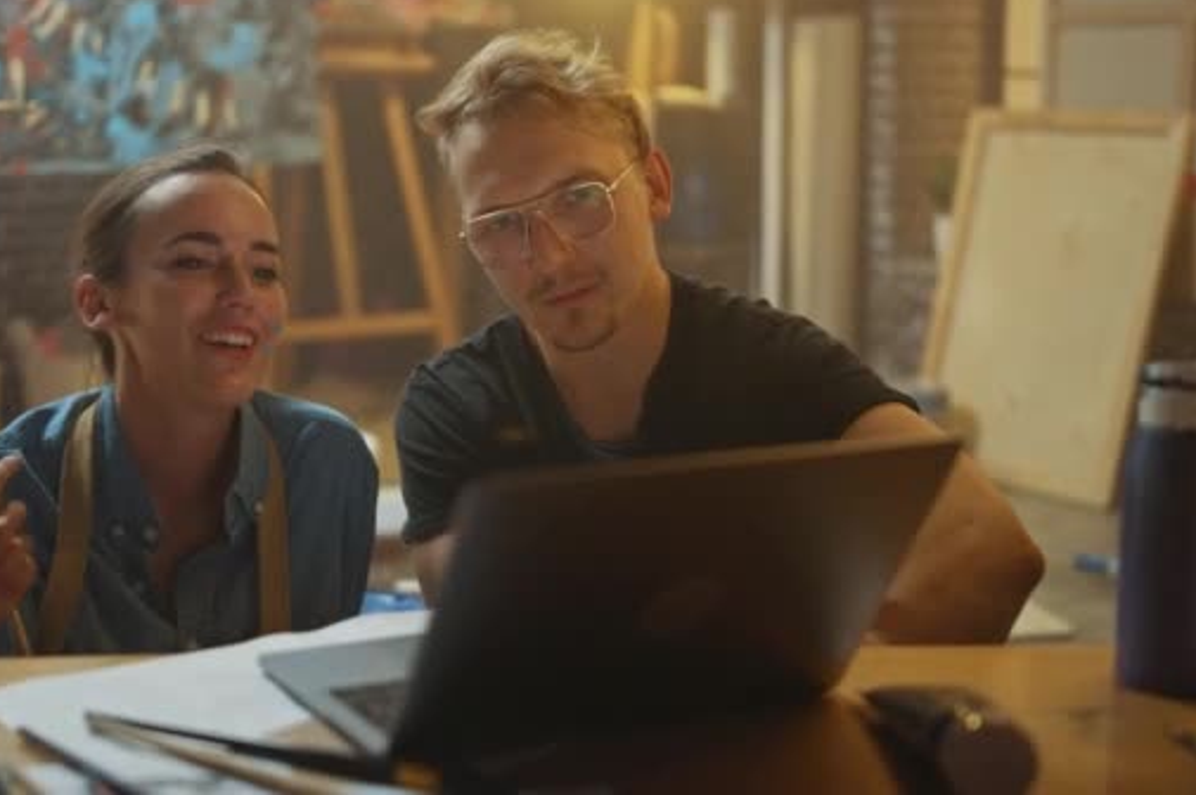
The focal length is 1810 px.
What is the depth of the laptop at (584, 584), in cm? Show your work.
Edge pixels: (290, 694), (884, 588)
Real span ≈ 34.3 cm
Apparent span = √((884 - 290)² + (694 - 588)²) = 603 px
Distance = focal length · real span / apparent span = 1810 · 34.3 / 603 = 103.0 cm
